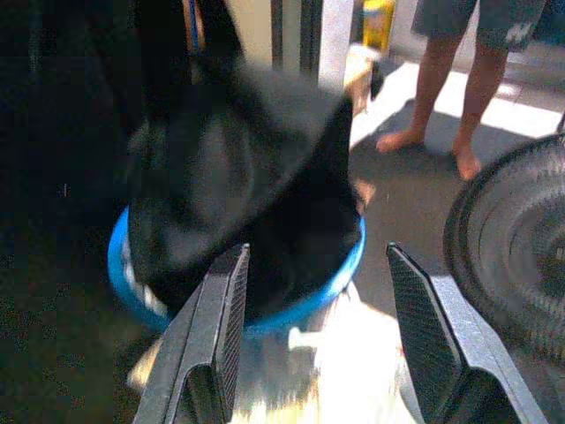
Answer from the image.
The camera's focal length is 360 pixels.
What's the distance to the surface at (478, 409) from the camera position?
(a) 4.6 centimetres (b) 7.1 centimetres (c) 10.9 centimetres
(b)
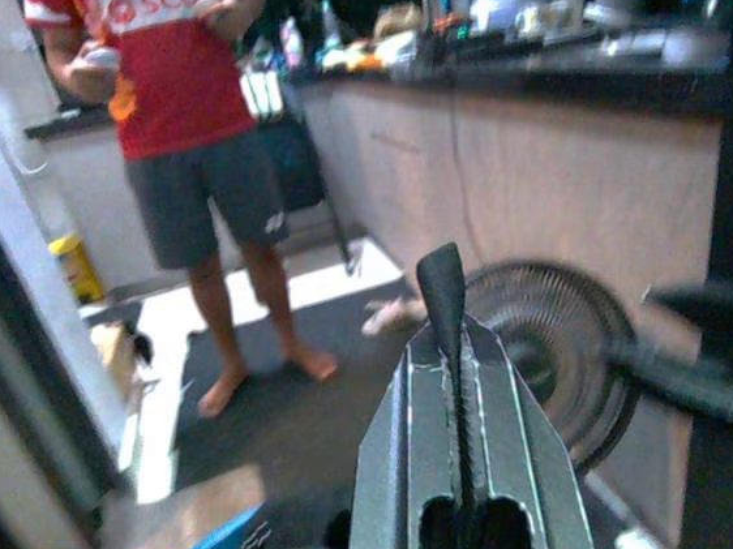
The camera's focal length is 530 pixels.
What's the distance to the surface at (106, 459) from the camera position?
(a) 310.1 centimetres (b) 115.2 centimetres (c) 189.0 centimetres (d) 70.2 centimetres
(b)
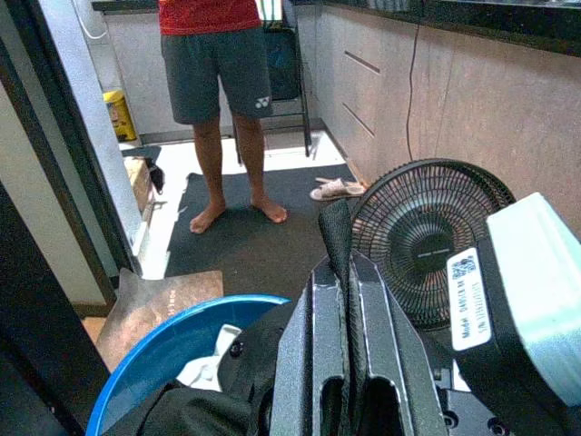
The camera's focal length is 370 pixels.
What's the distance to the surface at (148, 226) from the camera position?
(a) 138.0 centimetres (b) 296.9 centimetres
(a)
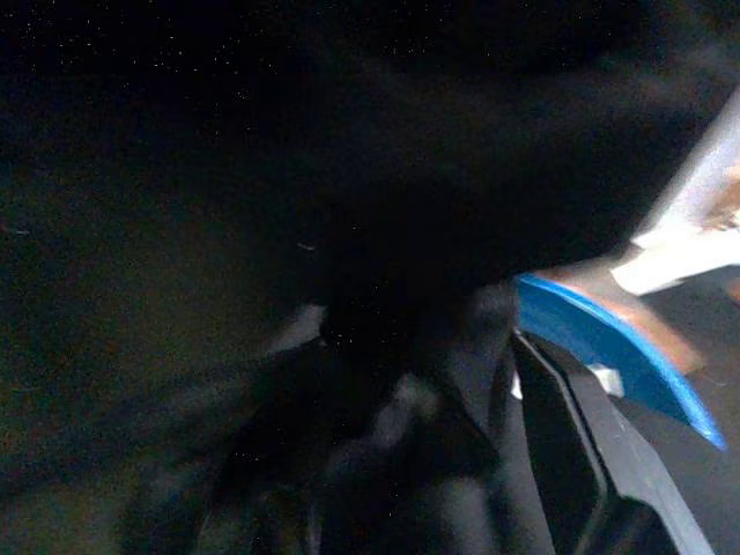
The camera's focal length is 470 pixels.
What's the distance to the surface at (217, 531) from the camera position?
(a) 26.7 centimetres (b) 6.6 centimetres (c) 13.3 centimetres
(b)
